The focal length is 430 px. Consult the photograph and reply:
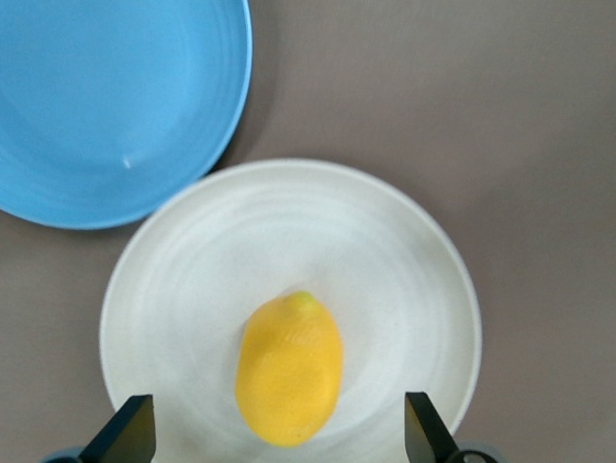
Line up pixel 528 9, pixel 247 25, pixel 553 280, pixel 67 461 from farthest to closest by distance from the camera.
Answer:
pixel 553 280 > pixel 528 9 > pixel 247 25 > pixel 67 461

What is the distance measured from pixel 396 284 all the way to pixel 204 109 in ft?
0.485

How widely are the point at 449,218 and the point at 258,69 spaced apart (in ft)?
0.484

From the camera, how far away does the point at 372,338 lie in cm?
25.8

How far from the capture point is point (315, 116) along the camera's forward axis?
25.8 cm

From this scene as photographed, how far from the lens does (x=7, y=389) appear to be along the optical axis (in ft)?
0.897

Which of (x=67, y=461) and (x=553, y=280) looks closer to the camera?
(x=67, y=461)

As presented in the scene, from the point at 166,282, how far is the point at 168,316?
21mm

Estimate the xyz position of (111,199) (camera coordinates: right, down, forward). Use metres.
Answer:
(-0.108, -0.017, 0.233)

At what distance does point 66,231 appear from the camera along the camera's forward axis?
0.844 feet

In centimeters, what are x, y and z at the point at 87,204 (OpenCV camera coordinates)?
(-12.1, -1.5, 23.3)

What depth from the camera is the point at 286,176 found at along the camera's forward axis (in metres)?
0.231

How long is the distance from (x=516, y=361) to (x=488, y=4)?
0.225 meters

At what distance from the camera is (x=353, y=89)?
25.6 cm

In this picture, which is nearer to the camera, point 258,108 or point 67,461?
point 67,461

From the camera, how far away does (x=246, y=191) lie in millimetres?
234

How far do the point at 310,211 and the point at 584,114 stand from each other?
178 mm

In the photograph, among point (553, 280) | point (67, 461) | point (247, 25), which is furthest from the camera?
point (553, 280)

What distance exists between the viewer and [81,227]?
226 mm

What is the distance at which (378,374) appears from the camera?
10.22 inches

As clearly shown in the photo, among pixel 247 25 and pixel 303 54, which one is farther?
pixel 303 54

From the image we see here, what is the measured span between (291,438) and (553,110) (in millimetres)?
242

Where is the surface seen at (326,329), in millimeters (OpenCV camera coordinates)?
(10, 52, 226)
